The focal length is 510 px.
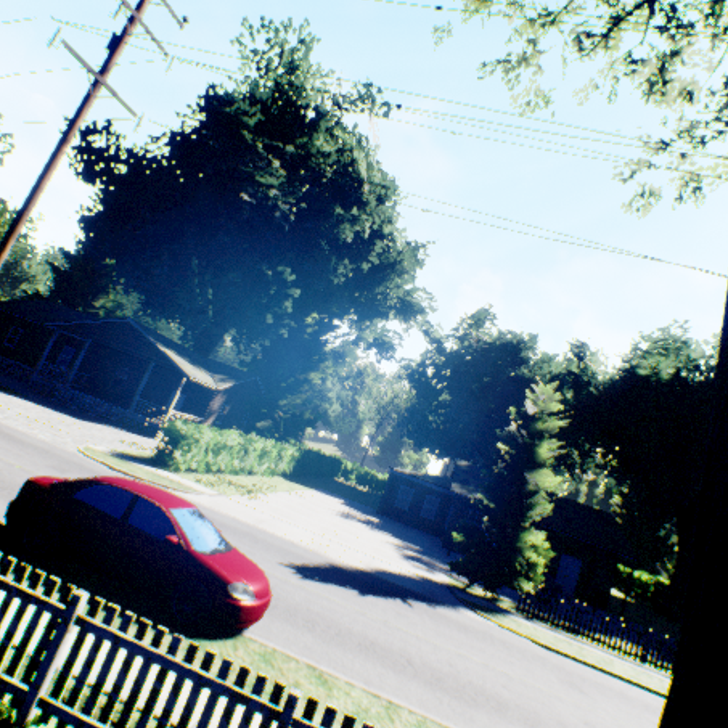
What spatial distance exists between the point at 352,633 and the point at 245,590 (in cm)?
357

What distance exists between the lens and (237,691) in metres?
5.28

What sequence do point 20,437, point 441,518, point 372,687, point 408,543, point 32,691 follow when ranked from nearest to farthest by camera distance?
point 32,691 < point 372,687 < point 20,437 < point 408,543 < point 441,518

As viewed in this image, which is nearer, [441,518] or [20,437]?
[20,437]

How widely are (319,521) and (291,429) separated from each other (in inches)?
879

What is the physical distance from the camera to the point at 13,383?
36.2 m

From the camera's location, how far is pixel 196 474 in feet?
83.9

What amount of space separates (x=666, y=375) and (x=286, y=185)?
32.9m

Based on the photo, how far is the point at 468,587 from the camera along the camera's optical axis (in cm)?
2032

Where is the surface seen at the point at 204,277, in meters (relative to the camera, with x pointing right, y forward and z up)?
(-11.39, 37.42, 6.31)

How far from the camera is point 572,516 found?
1315 inches

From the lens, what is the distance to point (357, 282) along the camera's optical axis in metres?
51.6

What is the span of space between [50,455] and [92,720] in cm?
1487

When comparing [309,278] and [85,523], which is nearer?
[85,523]

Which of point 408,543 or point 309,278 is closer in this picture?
point 408,543

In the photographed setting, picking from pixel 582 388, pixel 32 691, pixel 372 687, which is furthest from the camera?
pixel 582 388

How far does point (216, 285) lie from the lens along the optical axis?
134 ft

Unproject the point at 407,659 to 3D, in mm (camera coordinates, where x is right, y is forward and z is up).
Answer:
(940, 11079, -6222)

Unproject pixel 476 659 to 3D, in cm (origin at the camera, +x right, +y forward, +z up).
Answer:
(276, 1268, -717)

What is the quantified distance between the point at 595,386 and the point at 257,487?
28659mm

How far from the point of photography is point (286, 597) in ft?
40.4

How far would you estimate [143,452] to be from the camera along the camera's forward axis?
1046 inches

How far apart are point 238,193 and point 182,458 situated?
825 inches
